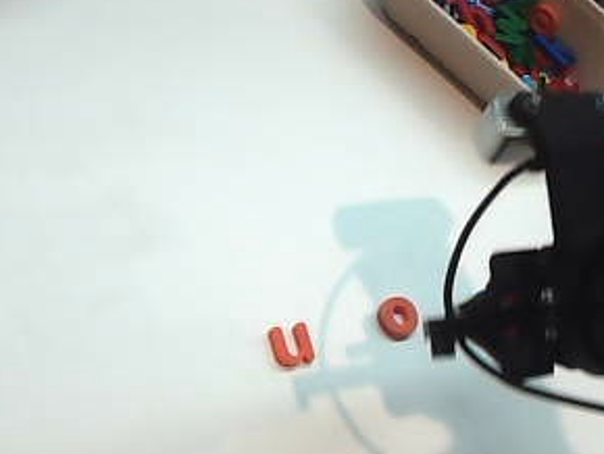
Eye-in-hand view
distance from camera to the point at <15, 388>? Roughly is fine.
Roughly 47 cm from the viewpoint.
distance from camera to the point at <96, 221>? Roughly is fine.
Roughly 52 cm from the viewpoint.
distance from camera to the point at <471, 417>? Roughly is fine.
Roughly 54 cm from the viewpoint.
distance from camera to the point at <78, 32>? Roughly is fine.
Roughly 57 cm from the viewpoint.
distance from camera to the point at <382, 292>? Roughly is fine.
Roughly 56 cm from the viewpoint.
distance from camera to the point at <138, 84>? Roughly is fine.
Roughly 57 cm from the viewpoint.
